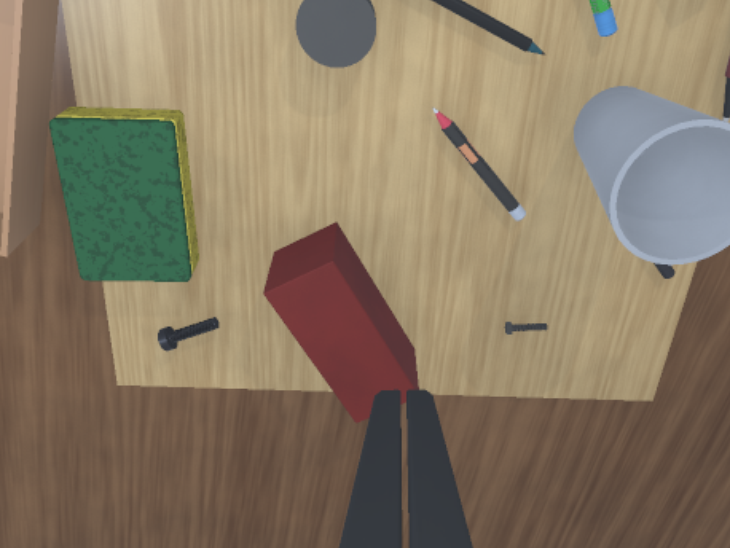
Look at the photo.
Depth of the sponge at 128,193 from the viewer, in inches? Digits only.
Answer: 14.7
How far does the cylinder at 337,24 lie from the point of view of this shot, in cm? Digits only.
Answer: 32.9
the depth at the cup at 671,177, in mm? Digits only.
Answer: 354
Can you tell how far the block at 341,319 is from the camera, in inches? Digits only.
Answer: 15.2
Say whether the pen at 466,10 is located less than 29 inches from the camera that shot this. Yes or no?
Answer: Yes
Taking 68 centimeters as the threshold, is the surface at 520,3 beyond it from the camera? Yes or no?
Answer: No
